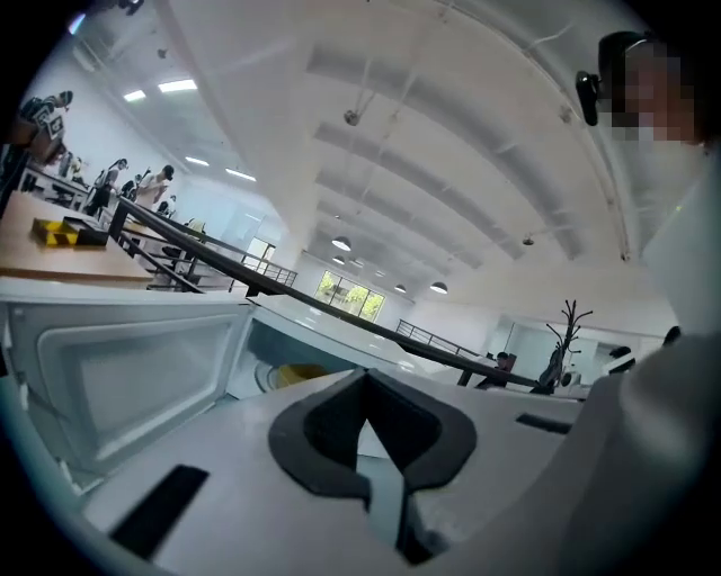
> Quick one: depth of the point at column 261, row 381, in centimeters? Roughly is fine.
39cm.
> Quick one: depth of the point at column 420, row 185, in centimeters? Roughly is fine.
322cm.
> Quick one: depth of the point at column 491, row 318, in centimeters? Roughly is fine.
466cm.
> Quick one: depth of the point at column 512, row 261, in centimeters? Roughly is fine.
413cm.
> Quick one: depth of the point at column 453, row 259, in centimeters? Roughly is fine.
561cm.
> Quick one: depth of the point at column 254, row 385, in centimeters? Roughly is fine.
36cm.
